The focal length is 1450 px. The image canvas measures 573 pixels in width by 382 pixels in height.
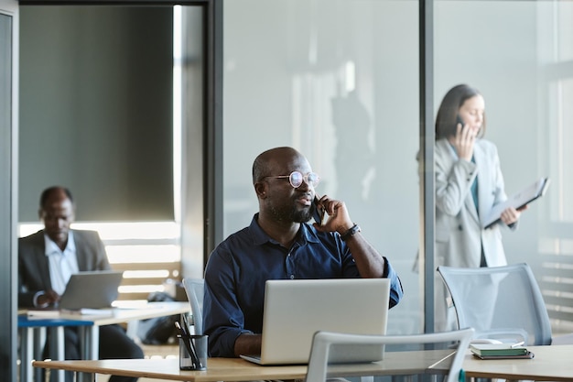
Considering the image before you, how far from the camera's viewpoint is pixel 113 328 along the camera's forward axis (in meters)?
8.71

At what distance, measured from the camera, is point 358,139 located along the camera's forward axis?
7917 mm

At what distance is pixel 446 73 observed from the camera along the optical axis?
847 cm

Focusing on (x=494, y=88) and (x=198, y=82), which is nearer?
(x=494, y=88)

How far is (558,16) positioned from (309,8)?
6.84 ft

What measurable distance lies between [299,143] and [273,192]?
2503 mm

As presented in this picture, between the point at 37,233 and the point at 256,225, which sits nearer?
the point at 256,225

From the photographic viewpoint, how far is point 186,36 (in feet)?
41.0

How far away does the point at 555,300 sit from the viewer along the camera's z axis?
879 cm

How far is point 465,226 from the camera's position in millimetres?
8346

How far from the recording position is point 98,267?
9.39 metres

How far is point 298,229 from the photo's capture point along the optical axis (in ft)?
17.6

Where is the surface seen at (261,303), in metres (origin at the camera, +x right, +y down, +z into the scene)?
(-0.09, 0.40, 5.11)

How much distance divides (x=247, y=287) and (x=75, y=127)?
7.35 meters

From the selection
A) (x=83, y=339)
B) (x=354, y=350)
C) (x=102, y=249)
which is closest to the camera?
(x=354, y=350)

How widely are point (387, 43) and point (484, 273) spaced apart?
2.02m

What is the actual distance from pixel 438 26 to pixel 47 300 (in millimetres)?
2731

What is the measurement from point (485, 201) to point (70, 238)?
263 centimetres

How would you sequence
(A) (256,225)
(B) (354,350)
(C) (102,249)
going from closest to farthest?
(B) (354,350) → (A) (256,225) → (C) (102,249)

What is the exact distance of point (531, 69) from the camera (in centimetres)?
894

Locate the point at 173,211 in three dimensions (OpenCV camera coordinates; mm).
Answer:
(-985, 176, 12667)

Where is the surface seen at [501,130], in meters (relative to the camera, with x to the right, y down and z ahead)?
(1.31, -0.37, 8.89)

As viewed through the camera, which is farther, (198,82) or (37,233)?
(198,82)
